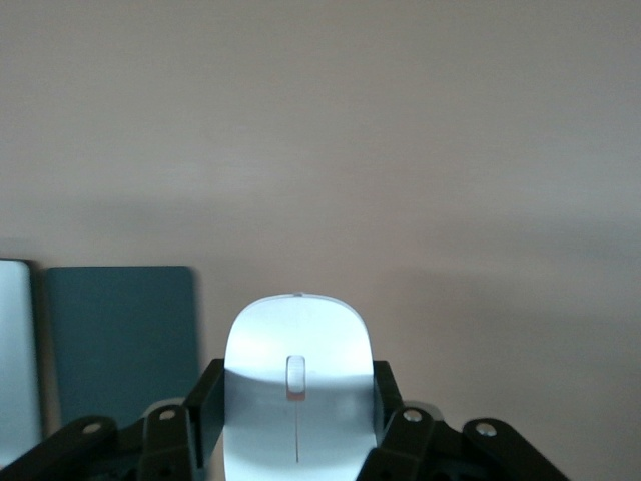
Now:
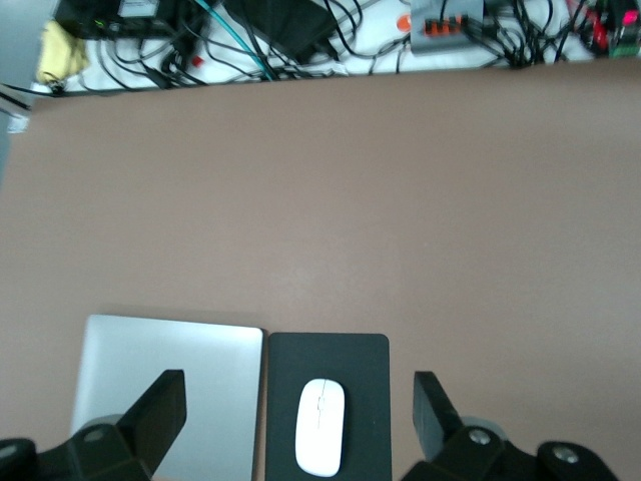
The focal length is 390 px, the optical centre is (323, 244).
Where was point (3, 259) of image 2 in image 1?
out of view
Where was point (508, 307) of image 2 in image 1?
[350, 221]
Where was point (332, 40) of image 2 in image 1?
out of view
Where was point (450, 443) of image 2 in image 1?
on the gripper
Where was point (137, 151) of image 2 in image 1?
out of view
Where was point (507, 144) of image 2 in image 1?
out of view
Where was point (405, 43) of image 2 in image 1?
out of view
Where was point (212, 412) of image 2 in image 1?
out of view
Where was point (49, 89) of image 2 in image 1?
out of view
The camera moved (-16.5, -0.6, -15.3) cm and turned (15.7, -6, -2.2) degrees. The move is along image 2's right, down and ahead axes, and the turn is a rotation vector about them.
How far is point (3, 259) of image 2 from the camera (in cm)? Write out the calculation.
In image 1: out of view, so can't triangulate
Estimated depth ≈ 68.8 cm
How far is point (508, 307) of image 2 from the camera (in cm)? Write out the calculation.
In image 1: (350, 221)
Lens distortion: small
Corrected for the turn = (350, 221) rotated by (-15.7, 6, 2.2) degrees = (392, 332)
Shift in x = 392 - 508 = -116 px
Pixels from centre = 392 - 323 = 69 px
Depth = (focal length · move right - pixels from centre · move ahead) / shift = (390 · (-16.5) - 69 · (-15.3)) / (-116) = (-6435 - (-1055.7)) / (-116) = -5379.3 / (-116) = 46.4 cm
